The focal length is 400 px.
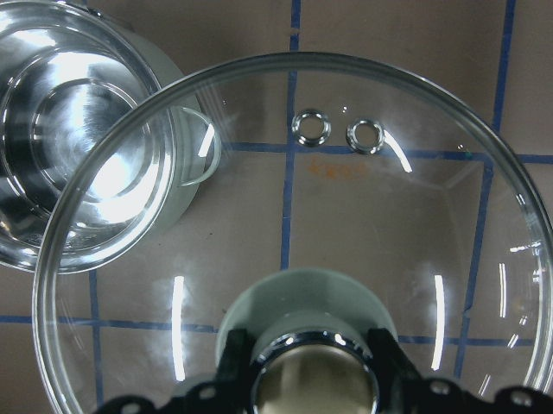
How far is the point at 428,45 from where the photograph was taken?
0.443 meters

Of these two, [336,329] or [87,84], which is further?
[87,84]

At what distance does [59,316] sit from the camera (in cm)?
18.7

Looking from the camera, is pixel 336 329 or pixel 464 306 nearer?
pixel 336 329

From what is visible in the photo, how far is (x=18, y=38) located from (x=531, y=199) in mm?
427

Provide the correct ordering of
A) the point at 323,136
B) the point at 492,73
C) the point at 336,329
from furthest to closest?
1. the point at 492,73
2. the point at 323,136
3. the point at 336,329

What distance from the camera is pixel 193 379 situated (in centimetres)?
26.8

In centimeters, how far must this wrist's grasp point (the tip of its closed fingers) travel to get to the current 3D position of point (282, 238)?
31.4

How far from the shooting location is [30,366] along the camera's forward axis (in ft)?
1.750

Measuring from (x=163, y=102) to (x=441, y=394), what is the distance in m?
0.154

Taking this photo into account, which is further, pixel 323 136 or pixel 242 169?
pixel 242 169

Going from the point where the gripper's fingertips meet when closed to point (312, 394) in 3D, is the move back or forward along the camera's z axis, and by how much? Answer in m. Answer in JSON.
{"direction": "back", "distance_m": 0.036}

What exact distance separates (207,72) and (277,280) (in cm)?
10.0

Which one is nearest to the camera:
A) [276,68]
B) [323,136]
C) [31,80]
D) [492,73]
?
[276,68]

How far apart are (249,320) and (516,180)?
0.135 metres

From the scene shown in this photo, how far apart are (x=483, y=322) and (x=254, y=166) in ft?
1.123

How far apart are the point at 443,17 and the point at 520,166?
12.84 inches

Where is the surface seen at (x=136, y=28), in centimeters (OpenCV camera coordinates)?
(-16.4, -19.9, 45.2)

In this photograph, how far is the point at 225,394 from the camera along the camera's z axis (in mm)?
111

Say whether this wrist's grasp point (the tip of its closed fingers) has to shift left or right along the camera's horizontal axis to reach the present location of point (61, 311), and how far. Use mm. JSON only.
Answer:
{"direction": "left", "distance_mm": 116}

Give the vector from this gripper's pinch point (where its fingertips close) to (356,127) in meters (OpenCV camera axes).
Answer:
(0.042, -0.115, 0.125)

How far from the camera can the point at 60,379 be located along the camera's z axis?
183mm

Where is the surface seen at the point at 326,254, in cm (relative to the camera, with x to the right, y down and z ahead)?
(5.2, 5.9, 46.6)

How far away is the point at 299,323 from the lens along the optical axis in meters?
0.136

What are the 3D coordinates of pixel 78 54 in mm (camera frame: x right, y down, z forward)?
(-205, -151, 401)

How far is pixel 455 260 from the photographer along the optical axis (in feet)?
1.667

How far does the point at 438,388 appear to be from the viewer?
0.356ft
